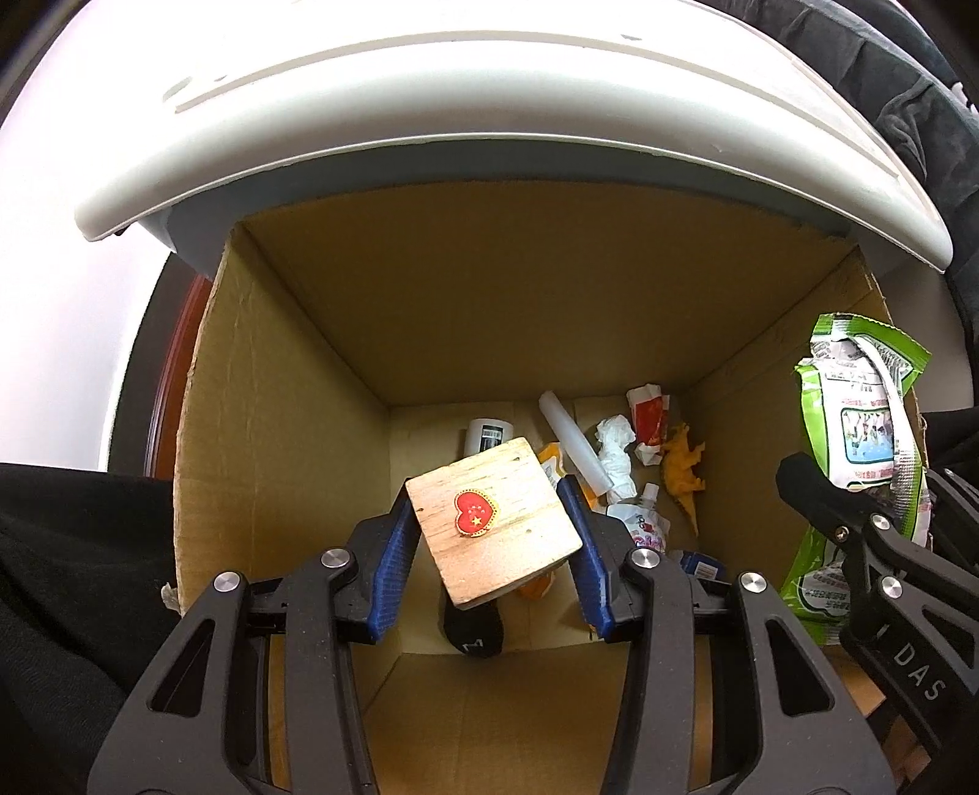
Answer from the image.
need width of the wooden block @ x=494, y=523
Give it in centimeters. 3.8 centimeters
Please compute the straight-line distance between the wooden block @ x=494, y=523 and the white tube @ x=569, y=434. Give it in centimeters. 28.7 centimeters
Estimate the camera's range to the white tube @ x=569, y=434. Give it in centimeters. 37.4 centimeters
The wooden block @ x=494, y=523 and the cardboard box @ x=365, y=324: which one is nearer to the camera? The wooden block
